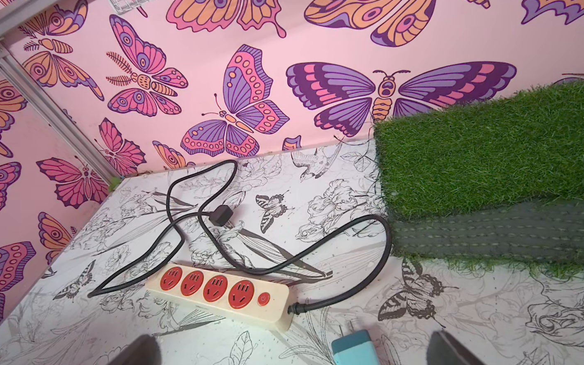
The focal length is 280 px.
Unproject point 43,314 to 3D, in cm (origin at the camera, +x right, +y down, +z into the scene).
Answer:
(-46.5, 23.1, 51.2)

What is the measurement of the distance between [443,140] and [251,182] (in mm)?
357

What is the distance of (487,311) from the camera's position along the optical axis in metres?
0.283

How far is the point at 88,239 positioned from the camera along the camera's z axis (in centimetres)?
64.4

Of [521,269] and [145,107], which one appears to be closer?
[521,269]

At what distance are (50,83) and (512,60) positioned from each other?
978mm

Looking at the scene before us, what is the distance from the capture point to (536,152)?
0.366 metres

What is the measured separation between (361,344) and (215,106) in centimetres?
52.6

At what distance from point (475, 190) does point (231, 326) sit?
14.19 inches

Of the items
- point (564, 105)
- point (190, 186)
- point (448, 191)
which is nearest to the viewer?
point (448, 191)

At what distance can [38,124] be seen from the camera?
27.89 inches

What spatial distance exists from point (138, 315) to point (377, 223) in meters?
0.393

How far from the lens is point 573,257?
0.281m

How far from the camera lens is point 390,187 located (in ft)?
1.341

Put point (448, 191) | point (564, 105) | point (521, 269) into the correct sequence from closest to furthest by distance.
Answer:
1. point (521, 269)
2. point (448, 191)
3. point (564, 105)

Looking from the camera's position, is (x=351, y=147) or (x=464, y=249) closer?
(x=464, y=249)

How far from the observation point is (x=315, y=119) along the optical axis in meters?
0.592

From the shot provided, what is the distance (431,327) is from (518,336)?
0.075 meters

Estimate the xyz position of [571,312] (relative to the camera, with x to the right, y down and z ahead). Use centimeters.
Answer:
(26.5, 11.5, 26.0)

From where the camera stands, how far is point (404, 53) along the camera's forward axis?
1.563ft

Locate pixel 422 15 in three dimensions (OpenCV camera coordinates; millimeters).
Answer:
(202, -239, 437)

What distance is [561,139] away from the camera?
1.206 ft

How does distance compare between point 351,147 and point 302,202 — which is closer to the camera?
point 302,202
